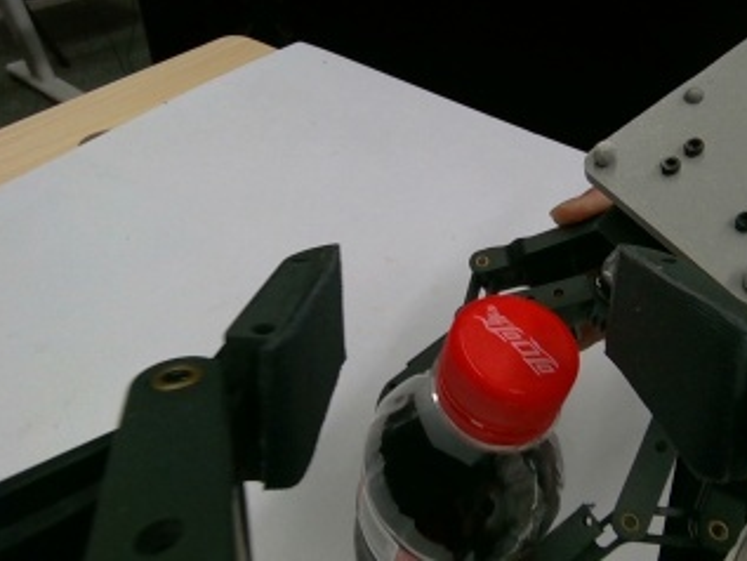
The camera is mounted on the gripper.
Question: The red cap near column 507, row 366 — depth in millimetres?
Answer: 114 mm

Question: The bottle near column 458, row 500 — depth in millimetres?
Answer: 135 mm

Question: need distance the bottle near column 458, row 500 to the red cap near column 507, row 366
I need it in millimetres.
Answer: 46 mm

